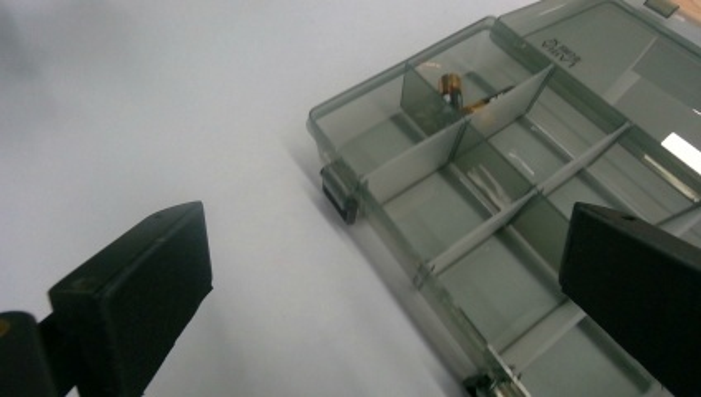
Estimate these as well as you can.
[request] Let me know the depth of pixel (678, 66).
[reply] 9.4 inches
[request] Give the depth of pixel (485, 131) relative to the camera.
[reply] 8.2 inches
[request] Range to pixel (228, 278)?
[reply] 7.5 inches
[request] Find the depth of pixel (488, 93).
[reply] 9.3 inches
[request] How far is pixel (400, 144) from where the picture was taken?
[reply] 8.7 inches
[request] Work out how far pixel (653, 73) is from the camera's viewpoint.
[reply] 9.3 inches
